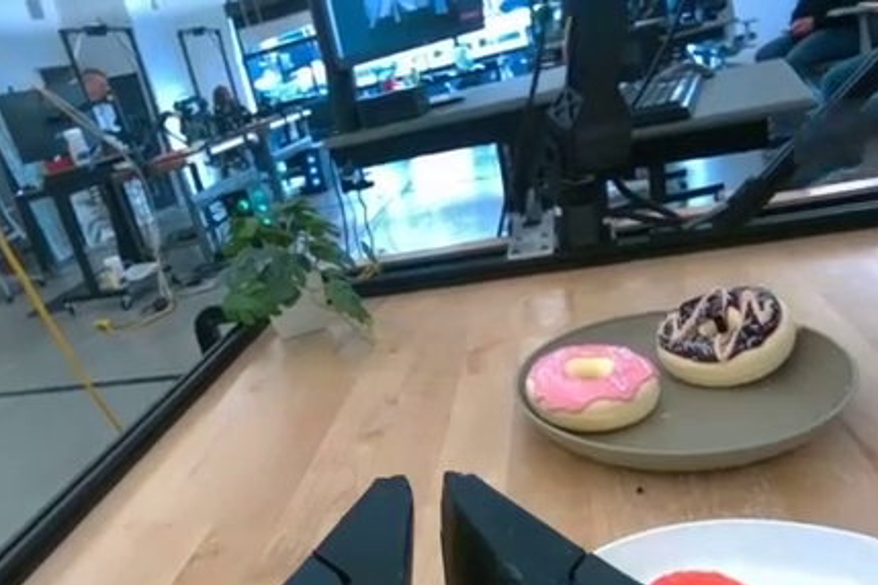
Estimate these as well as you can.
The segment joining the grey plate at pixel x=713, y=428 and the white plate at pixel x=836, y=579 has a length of 5.4 inches.
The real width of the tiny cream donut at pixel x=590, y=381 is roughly 3.2 inches.
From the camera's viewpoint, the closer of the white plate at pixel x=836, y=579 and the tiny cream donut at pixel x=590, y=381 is the white plate.
